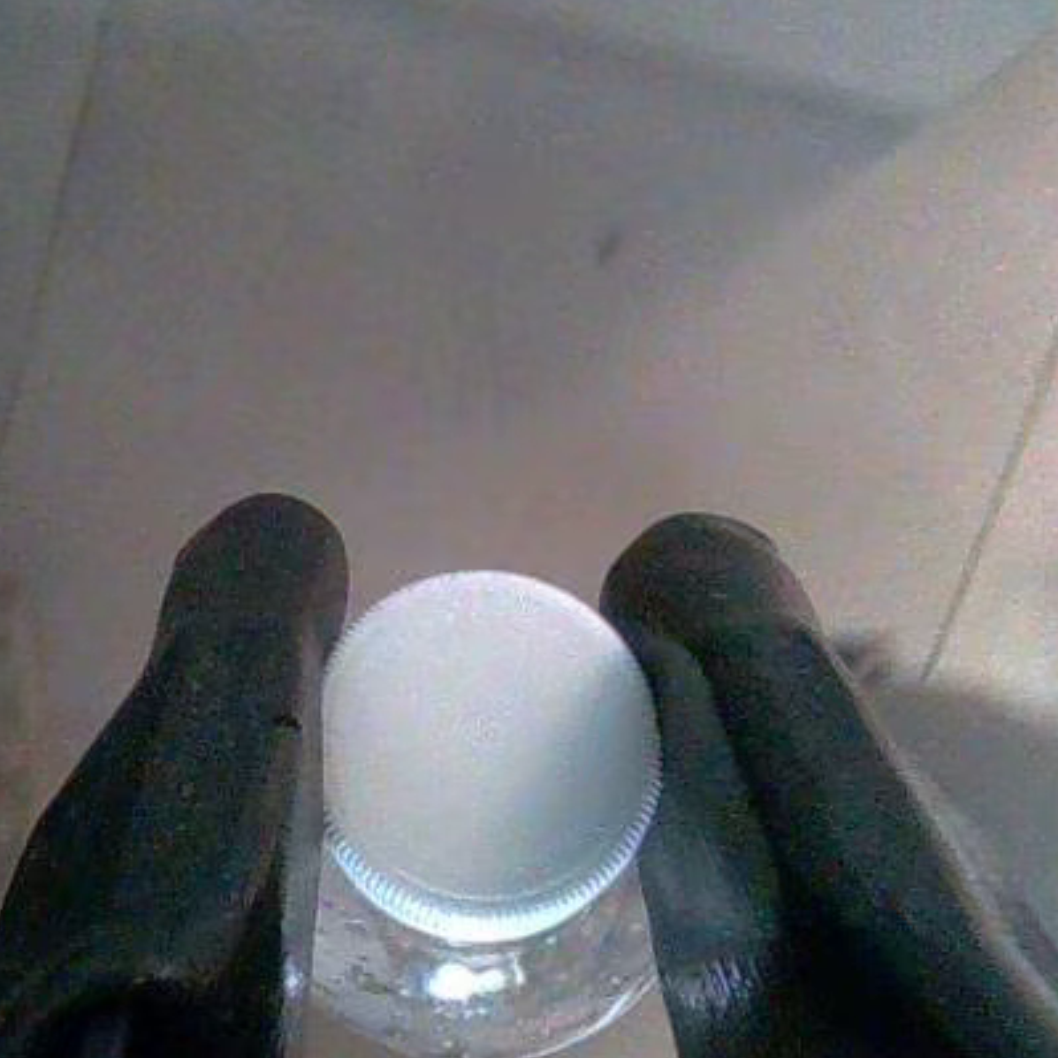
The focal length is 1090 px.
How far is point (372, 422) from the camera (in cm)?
65.2
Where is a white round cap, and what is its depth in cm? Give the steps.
Location: (489, 727)
Edges: (491, 574), (491, 940)
Apparent span = 940 - 574 = 366 px
True span ≈ 2.9 cm
Depth = focal length × true span / apparent span = 1090 × 2.9 / 366 = 8.6 cm
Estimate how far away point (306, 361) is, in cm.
65.4
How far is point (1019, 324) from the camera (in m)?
0.601
